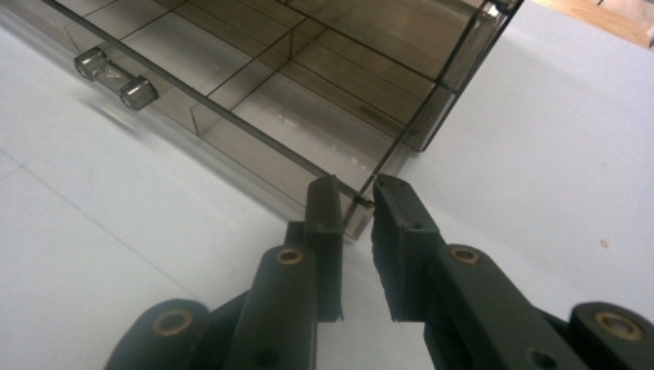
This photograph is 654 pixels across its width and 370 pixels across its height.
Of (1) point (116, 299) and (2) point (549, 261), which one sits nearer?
(1) point (116, 299)

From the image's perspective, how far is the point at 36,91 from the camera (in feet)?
0.482

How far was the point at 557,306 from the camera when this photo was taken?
0.433 ft

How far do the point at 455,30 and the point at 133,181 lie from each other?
13.2 cm

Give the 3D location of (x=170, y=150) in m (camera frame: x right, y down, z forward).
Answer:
(-0.066, -0.014, 0.142)

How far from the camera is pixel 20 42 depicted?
16.0 centimetres

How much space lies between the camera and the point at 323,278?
73mm

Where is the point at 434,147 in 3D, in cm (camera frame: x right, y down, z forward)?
(5.3, -1.8, 16.4)

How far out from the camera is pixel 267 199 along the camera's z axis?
0.127 meters

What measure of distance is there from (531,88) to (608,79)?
6.5cm

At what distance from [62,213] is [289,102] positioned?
4.04 inches

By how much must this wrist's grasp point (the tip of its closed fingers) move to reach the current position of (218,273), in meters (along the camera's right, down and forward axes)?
(-0.047, 0.025, 0.006)

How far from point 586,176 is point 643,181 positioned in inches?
1.33

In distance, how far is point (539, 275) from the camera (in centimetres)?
13.7

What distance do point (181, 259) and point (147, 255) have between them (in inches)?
0.47

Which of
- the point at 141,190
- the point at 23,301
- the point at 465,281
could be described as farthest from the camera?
the point at 141,190

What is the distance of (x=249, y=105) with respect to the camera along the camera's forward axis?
0.160 meters

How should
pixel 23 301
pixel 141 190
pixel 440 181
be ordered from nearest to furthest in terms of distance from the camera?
pixel 23 301 → pixel 141 190 → pixel 440 181

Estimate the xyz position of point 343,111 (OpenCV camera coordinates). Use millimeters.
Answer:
(8, -36, 166)

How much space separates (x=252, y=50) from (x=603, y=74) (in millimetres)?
228

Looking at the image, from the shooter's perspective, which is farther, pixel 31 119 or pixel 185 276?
pixel 31 119

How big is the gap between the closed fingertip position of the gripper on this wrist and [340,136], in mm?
55

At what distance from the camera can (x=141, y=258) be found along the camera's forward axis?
0.386 feet

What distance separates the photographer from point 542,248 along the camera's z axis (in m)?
0.144

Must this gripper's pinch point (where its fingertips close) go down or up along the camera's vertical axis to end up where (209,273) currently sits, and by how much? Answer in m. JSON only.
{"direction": "down", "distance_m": 0.025}

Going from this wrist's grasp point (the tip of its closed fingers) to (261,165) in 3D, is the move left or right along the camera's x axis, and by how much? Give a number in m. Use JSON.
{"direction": "left", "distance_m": 0.033}

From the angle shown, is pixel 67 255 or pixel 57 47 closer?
pixel 67 255
